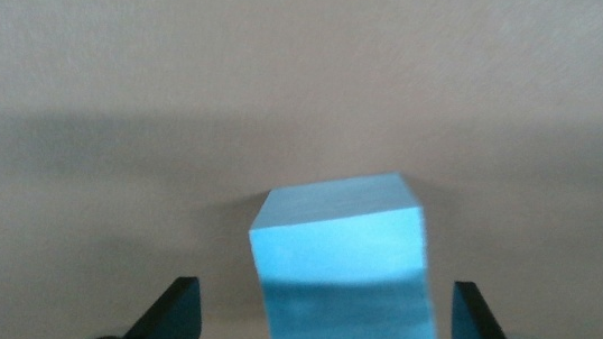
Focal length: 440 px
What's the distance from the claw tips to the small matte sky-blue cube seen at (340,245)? Around 34mm.
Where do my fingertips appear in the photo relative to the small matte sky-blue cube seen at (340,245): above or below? Below.
